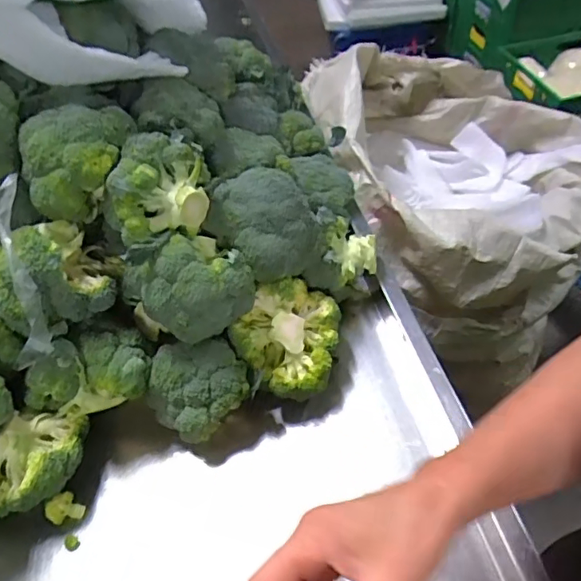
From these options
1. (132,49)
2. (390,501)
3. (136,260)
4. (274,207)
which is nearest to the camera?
(390,501)

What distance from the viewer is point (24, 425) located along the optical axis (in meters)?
0.534

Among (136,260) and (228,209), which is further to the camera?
(228,209)

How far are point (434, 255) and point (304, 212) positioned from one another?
0.337m

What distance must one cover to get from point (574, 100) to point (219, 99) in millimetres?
2043

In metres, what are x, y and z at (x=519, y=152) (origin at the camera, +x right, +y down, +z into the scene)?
(0.555, -0.336, 1.276)

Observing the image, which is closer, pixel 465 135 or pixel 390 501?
pixel 390 501

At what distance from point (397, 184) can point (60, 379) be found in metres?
0.809

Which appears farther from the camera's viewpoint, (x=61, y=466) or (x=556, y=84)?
(x=556, y=84)

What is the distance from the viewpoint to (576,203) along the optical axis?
1048mm

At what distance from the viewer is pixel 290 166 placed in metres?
0.700

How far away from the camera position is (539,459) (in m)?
0.327

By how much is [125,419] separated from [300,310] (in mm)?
255

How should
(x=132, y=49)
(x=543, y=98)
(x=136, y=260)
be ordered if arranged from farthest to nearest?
(x=543, y=98)
(x=132, y=49)
(x=136, y=260)

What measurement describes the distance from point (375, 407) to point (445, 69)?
0.993 meters

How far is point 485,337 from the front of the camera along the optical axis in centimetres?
99.4

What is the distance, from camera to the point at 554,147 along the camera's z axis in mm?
1275

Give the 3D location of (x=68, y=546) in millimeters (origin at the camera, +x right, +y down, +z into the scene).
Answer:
(-219, 252, 517)

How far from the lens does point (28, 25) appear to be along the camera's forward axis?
54.4 centimetres

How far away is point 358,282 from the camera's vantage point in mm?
711

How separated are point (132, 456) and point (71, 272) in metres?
0.238

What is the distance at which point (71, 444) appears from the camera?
53.3cm

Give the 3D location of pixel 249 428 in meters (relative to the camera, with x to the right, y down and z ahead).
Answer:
(-0.049, 0.163, 0.621)
